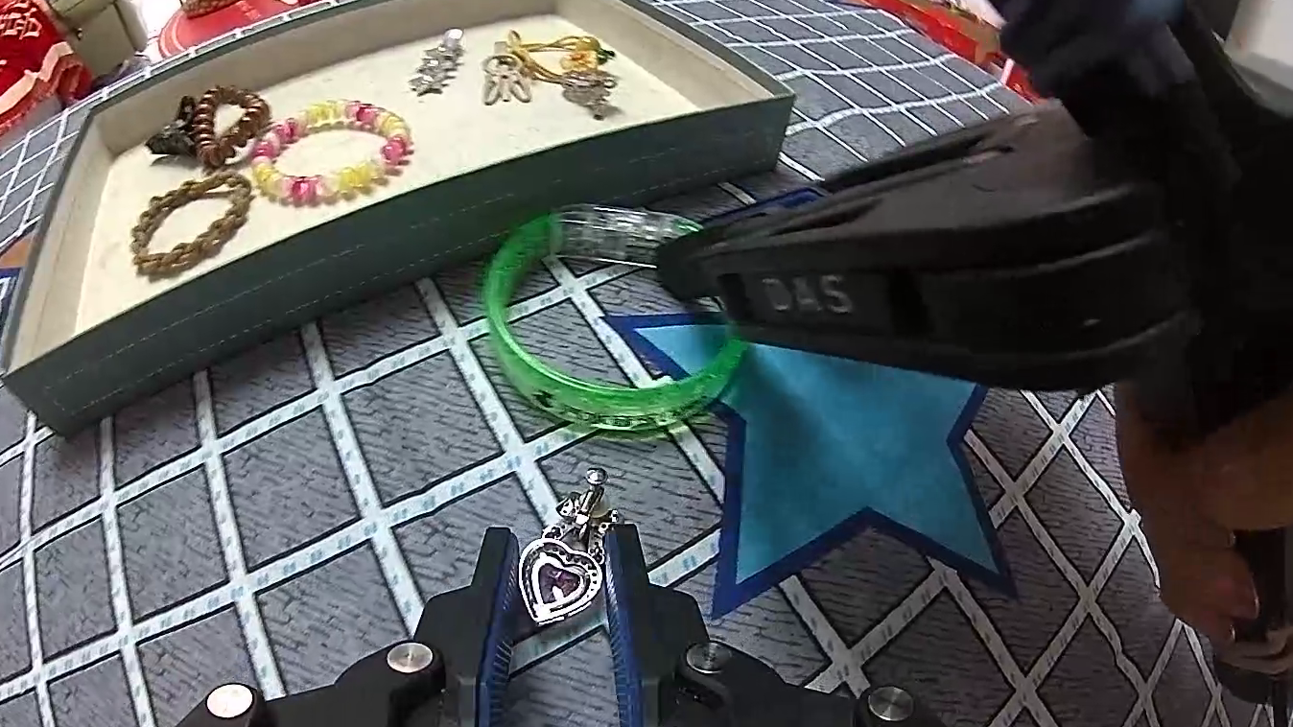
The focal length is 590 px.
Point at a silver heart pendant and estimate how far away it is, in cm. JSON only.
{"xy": [558, 577], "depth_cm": 12.5}
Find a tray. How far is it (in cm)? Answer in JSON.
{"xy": [95, 336], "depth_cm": 12.7}
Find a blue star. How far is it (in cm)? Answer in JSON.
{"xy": [835, 448], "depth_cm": 14.7}
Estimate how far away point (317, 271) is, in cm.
15.6
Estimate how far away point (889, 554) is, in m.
0.129
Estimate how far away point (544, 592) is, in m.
0.124
